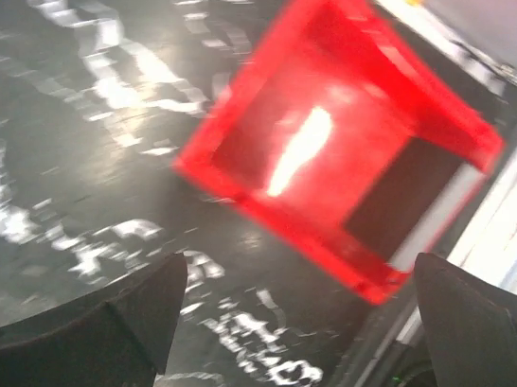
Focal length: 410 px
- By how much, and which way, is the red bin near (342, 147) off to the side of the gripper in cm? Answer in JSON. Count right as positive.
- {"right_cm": 3.6}
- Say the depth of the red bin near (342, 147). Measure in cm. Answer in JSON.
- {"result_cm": 29.7}
